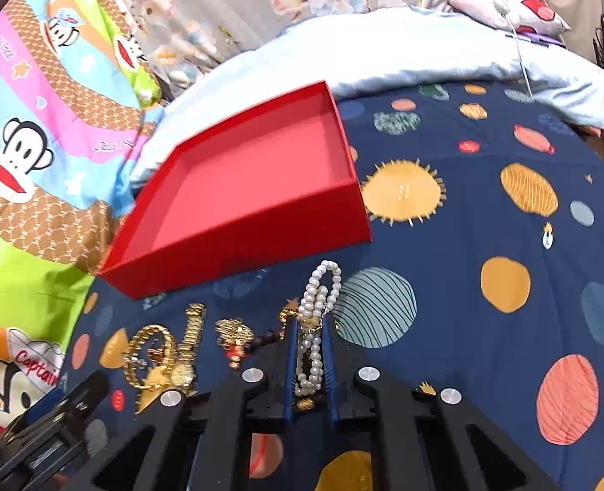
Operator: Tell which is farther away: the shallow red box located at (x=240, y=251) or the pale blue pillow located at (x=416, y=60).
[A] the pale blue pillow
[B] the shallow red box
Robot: A
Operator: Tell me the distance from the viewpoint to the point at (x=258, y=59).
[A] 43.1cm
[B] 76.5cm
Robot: B
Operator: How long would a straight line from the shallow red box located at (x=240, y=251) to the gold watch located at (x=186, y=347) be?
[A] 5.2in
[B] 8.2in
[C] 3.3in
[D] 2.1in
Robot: C
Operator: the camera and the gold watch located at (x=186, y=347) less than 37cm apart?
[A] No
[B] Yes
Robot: B
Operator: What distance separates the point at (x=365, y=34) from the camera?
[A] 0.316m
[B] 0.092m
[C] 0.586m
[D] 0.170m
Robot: C
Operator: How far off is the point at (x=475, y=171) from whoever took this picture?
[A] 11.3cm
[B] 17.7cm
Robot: B
